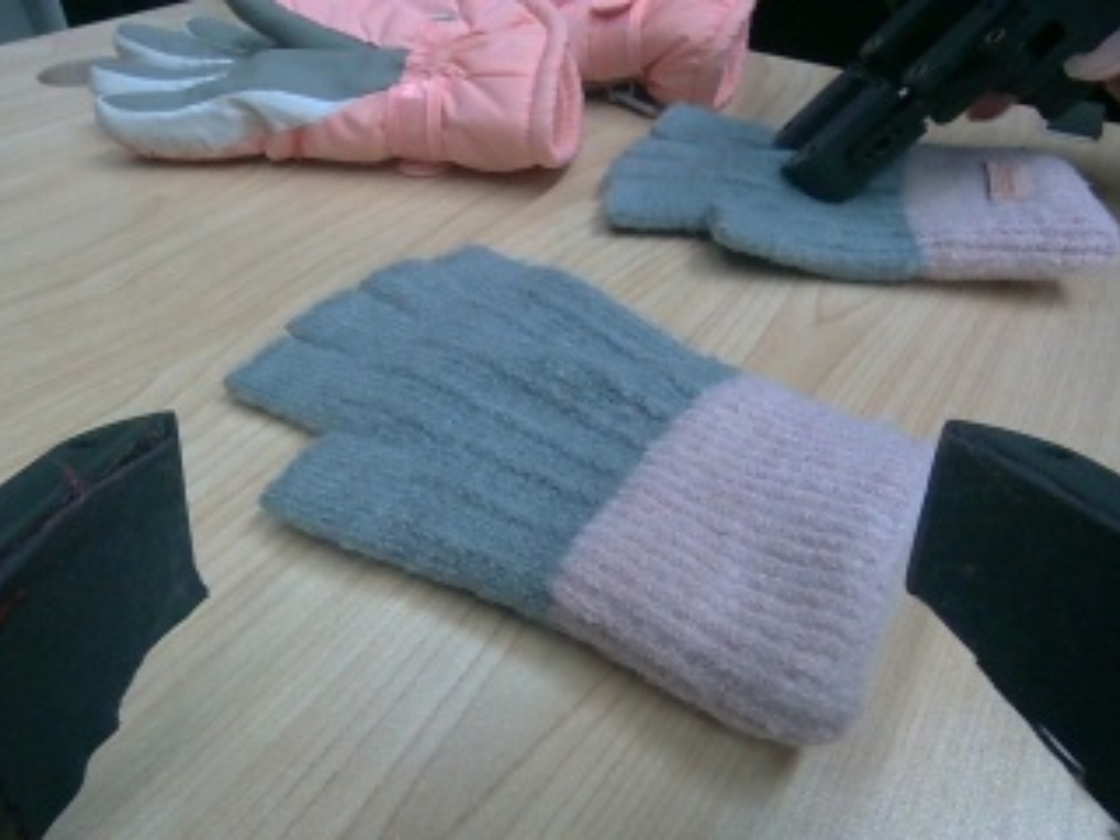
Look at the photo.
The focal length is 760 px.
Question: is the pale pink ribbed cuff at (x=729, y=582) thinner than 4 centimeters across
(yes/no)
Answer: No

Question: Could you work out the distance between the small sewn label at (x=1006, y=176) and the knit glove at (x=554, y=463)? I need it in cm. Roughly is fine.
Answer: 20 centimeters

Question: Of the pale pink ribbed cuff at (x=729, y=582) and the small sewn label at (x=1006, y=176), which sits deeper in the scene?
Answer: The small sewn label

